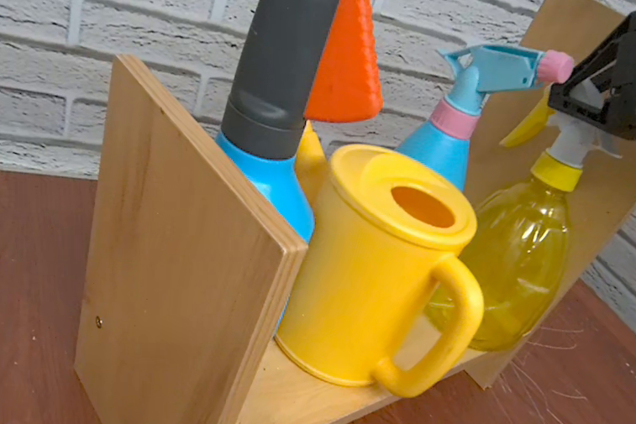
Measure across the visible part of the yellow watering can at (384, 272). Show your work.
Physical size ≈ 13.6 cm
Endpoints: (372, 381), (399, 154)
Apparent size = √((399 − 372)² + (381 − 154)²) = 229 px
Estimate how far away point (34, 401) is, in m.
0.381
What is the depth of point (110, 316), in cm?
34.0
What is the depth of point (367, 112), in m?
0.264
